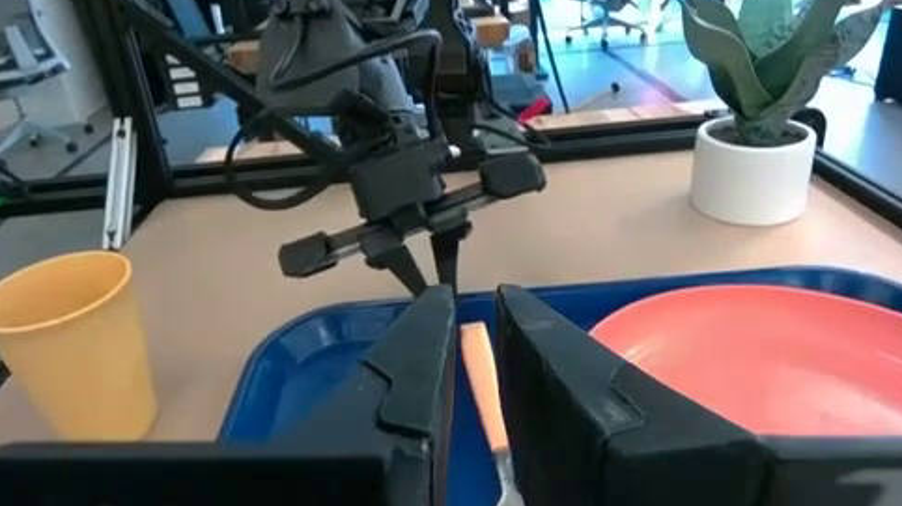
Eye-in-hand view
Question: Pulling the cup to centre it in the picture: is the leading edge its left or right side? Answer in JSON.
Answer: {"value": "right"}

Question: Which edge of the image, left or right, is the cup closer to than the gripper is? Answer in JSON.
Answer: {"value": "left"}

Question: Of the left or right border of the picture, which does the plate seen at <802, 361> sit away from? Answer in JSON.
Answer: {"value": "left"}

